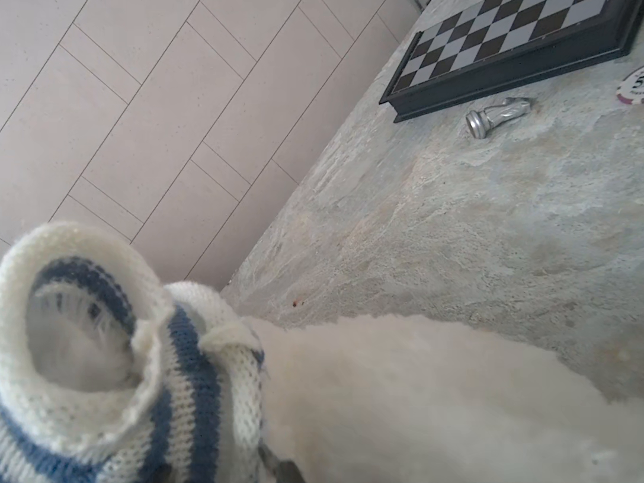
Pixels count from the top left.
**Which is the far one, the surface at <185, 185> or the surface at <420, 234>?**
It's the surface at <185, 185>.

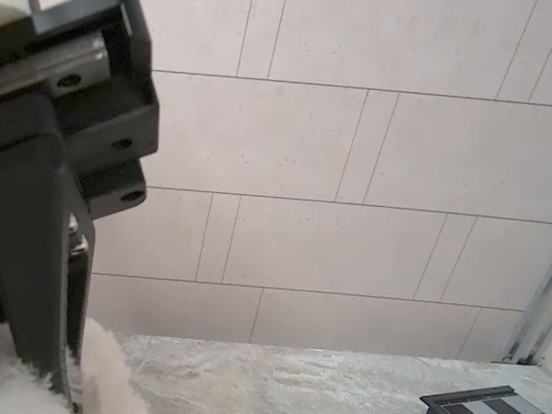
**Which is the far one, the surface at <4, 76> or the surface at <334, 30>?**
It's the surface at <334, 30>.

